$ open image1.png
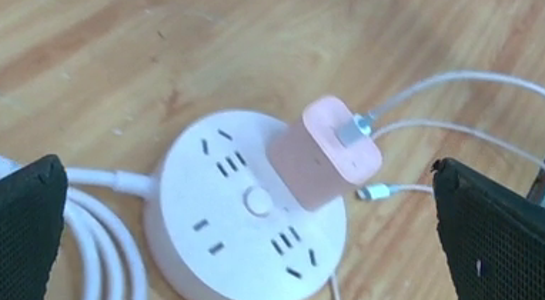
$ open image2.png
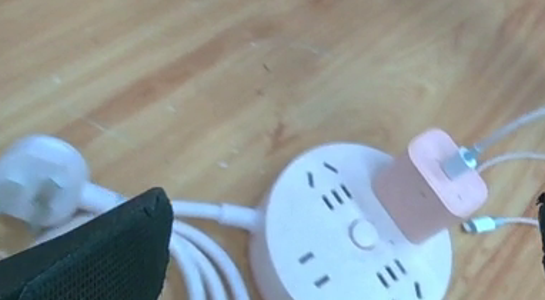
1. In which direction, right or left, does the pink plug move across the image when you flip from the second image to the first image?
left
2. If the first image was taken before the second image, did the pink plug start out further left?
yes
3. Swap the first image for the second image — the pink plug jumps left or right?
right
